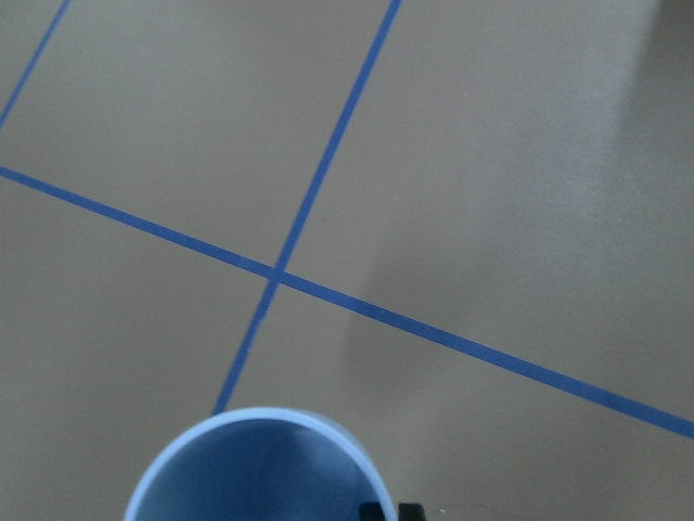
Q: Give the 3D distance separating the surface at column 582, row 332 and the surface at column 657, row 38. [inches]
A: 9.4 inches
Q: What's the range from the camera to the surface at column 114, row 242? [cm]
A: 46.5 centimeters
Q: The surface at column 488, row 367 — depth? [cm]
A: 34.9 centimeters
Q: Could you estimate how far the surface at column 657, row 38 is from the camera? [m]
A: 0.384 meters
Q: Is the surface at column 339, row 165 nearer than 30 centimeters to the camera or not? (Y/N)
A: N
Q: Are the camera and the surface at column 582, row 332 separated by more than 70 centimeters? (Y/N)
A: N
